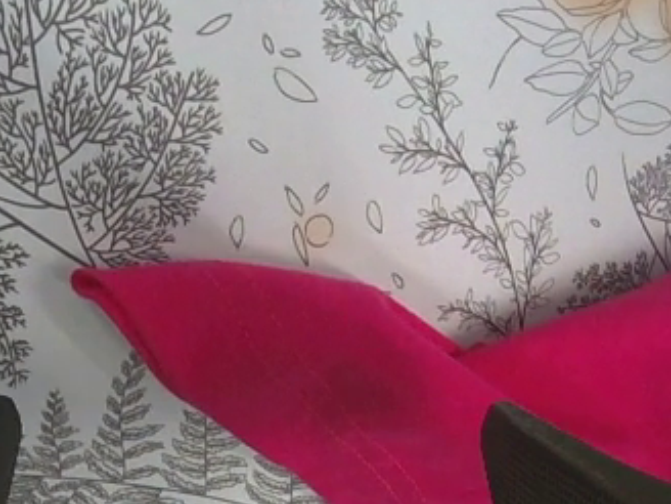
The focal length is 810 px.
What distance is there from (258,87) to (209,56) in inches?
0.47

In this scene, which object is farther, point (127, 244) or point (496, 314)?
point (496, 314)

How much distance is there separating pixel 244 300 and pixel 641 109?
0.376 feet

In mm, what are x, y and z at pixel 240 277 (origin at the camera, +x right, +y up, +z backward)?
(-20, -5, -167)

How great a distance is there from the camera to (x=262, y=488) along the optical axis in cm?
19.5

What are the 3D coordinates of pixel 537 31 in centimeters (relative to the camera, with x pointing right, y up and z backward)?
(4.5, 4.9, -19.1)

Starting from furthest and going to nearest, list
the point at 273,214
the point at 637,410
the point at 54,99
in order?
the point at 637,410 → the point at 273,214 → the point at 54,99

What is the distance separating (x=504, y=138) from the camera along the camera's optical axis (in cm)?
19.6

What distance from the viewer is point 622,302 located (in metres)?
0.214

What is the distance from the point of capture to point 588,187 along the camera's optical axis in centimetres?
21.3

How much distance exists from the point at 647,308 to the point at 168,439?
0.125 m

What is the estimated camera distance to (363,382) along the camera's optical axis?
0.585 ft

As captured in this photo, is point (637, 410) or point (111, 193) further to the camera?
point (637, 410)

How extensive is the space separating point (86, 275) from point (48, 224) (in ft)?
0.042

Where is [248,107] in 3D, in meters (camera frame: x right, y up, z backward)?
(-0.018, 0.029, -0.165)

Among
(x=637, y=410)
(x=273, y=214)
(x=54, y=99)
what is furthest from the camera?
(x=637, y=410)

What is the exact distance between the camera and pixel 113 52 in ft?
0.490

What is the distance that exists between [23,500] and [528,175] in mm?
141

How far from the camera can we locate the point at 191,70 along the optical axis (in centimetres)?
15.7

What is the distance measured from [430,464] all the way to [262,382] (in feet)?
0.157

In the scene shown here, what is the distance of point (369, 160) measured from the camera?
0.595 ft

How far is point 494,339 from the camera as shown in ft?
0.685
